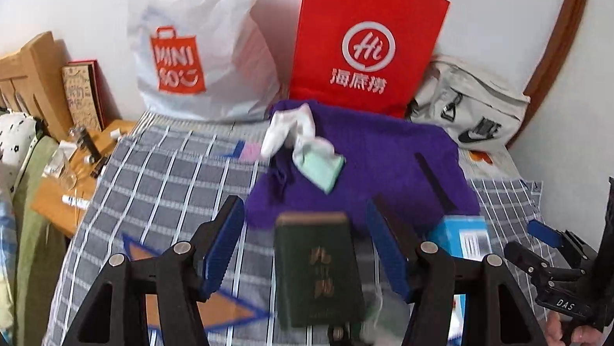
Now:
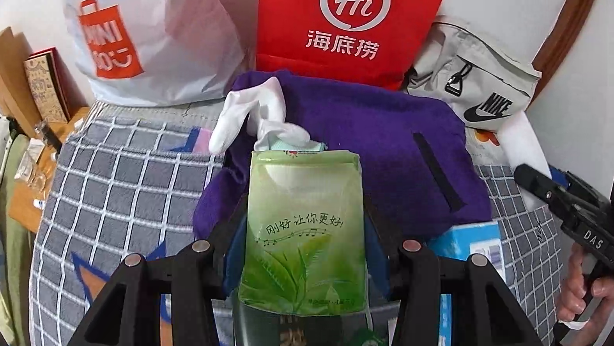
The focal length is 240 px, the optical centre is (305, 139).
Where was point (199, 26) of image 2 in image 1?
[252, 61]
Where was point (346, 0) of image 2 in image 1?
[362, 47]
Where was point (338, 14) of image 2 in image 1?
[356, 58]
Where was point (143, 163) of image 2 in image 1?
[196, 165]
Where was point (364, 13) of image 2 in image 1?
[375, 57]
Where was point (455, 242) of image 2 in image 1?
[446, 228]
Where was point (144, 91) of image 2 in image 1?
[201, 107]
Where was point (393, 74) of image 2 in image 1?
[398, 105]
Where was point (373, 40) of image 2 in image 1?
[382, 78]
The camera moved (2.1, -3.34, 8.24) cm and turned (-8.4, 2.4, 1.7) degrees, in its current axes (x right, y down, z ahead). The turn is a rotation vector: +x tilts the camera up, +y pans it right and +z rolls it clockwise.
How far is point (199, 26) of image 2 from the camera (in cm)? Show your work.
Same point in image 1: (252, 61)
Lens distortion: too large to triangulate
Depth ~ 21.7 cm
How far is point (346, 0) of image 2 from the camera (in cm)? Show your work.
Same point in image 1: (362, 47)
Lens distortion: too large to triangulate
Depth ~ 24.5 cm
